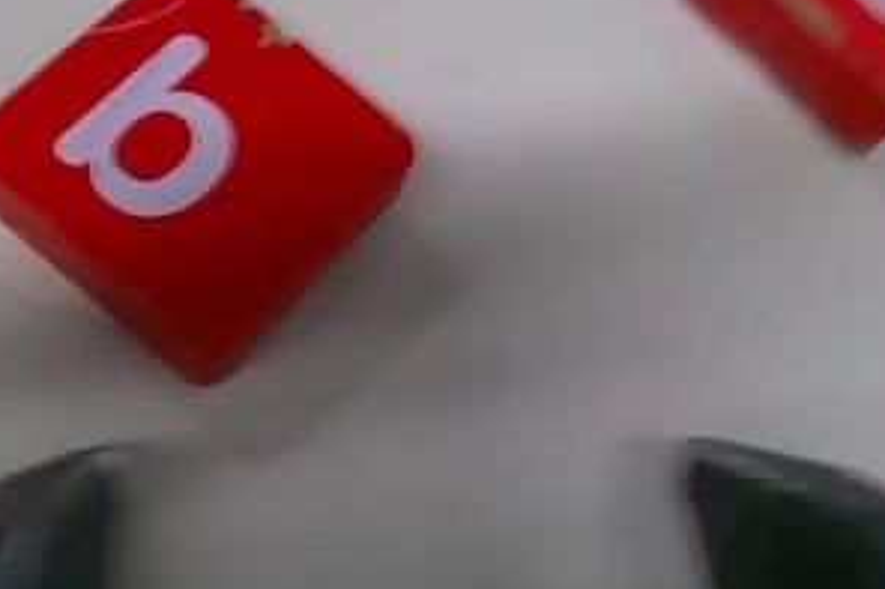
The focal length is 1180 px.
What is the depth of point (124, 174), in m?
0.106
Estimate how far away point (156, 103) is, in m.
0.108
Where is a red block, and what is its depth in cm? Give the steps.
Pixel: (189, 162)
Endpoints: (66, 51), (314, 277)
Size in pixels = sqrt((314 - 66)^2 + (277 - 51)^2) = 336 px
Real size: about 3.1 cm
Depth = focal length * real size / size in pixels = 1180 * 3.1 / 336 = 10.9 cm
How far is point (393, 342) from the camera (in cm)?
11.7
